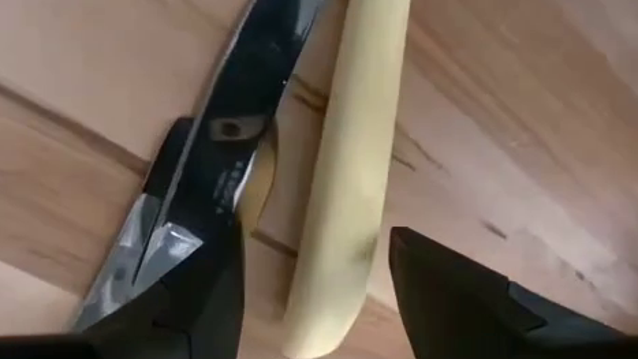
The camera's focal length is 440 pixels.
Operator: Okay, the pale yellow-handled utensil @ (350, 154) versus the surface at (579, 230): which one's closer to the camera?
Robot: The pale yellow-handled utensil @ (350, 154).
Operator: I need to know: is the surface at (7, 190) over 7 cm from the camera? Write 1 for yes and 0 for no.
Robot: 1
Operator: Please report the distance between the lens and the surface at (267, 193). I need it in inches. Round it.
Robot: ~4 in.
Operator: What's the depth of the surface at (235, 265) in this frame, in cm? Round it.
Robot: ~8 cm.
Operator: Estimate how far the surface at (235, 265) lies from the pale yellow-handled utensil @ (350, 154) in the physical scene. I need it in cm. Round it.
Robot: ~4 cm.
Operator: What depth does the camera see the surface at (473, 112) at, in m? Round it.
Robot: ~0.11 m.
